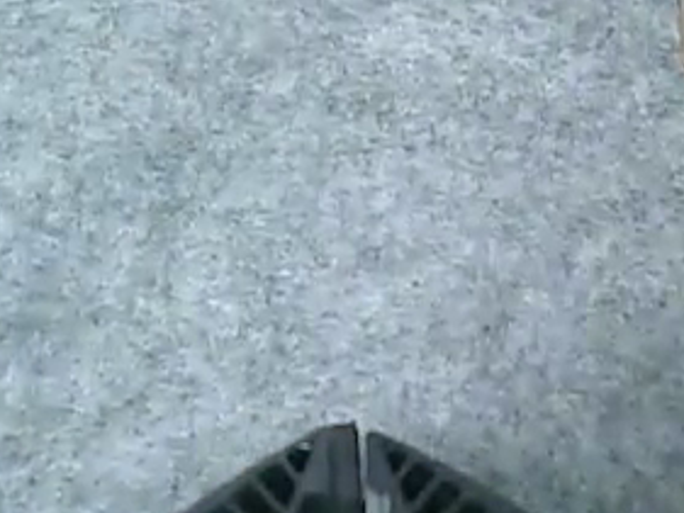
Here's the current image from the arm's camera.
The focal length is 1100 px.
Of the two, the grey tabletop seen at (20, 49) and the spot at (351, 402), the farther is the grey tabletop seen at (20, 49).
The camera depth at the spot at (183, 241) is 19.6 centimetres.
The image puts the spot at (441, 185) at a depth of 20.3 centimetres.
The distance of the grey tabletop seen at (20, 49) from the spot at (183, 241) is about 5.3 centimetres.
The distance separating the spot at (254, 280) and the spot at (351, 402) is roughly 2.8 centimetres.
